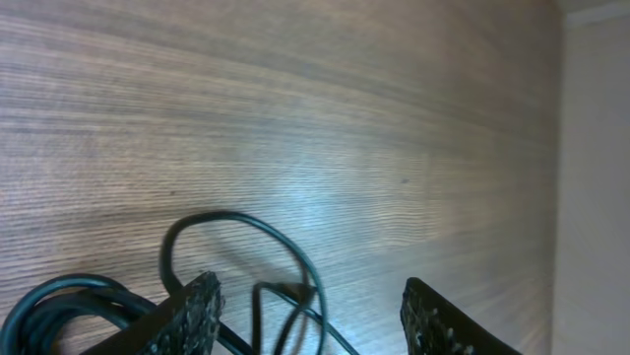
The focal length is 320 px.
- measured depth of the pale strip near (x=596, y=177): 600 millimetres
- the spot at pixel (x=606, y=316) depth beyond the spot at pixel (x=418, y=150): 250 millimetres
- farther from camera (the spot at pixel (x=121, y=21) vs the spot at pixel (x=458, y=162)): the spot at pixel (x=458, y=162)
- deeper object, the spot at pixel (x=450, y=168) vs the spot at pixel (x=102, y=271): the spot at pixel (x=450, y=168)
